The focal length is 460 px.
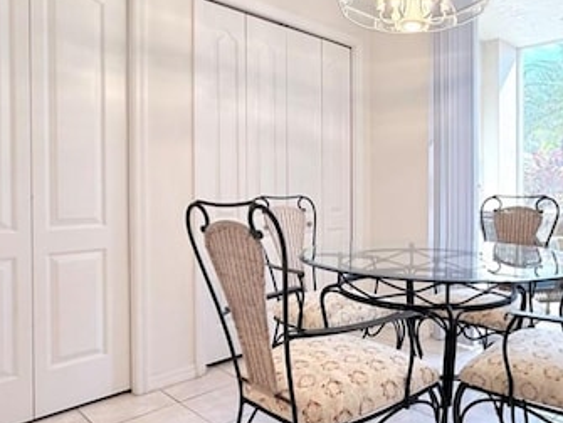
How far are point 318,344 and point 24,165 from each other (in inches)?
63.0

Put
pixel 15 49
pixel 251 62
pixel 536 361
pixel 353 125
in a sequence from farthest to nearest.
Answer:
1. pixel 353 125
2. pixel 251 62
3. pixel 15 49
4. pixel 536 361

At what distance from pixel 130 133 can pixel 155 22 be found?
621 mm

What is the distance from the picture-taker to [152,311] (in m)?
2.65

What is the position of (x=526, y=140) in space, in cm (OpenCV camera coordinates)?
(180, -52, 312)

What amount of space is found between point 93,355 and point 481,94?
3.16 metres

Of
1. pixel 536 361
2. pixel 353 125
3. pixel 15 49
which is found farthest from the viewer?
pixel 353 125

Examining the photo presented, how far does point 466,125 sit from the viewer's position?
3094 mm

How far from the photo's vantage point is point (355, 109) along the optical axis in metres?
3.63

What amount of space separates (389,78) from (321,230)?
4.43ft

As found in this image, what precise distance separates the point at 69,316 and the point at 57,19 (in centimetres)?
144

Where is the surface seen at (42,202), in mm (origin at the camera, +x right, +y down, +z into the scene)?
(-1087, -52, 2368)

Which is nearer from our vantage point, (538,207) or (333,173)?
(538,207)

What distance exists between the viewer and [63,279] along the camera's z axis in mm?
2438

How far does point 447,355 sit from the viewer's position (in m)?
1.54

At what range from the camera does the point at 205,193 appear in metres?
2.84

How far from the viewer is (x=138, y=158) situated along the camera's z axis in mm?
2563

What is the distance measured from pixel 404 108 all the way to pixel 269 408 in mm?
2725

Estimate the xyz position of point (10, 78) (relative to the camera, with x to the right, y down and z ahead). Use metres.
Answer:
(-1.18, -0.61, 2.26)

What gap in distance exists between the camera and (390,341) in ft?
10.9

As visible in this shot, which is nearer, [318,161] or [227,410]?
[227,410]

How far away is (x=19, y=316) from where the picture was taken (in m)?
2.33

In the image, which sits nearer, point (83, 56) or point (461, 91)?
point (83, 56)
